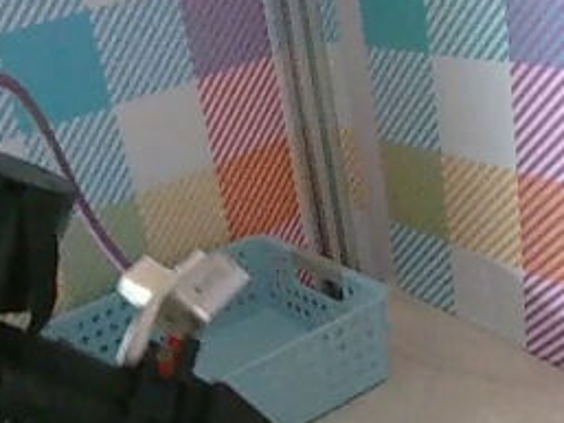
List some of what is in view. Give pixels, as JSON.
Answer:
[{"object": "perforated blue basket", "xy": [303, 323]}]

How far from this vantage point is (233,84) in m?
0.839

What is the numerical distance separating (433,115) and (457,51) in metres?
0.068

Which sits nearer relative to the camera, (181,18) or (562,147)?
(562,147)

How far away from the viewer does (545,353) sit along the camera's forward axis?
0.727 m

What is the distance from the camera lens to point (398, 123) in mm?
794

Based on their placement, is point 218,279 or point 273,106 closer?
point 218,279

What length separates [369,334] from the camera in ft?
2.303

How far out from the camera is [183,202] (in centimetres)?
83.7

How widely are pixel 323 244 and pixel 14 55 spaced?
38.1cm

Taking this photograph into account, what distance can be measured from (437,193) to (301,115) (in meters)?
0.172

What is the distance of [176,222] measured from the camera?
0.839 meters

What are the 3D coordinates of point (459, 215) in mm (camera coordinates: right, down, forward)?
(155, 4, 764)

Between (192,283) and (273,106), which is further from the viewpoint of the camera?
(273,106)

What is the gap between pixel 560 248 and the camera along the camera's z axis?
67.3cm

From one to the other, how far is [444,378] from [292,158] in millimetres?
286

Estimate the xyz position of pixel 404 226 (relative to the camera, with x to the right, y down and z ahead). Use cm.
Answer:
(11.7, 1.5, 83.8)

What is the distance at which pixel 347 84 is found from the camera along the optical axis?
84.2 cm
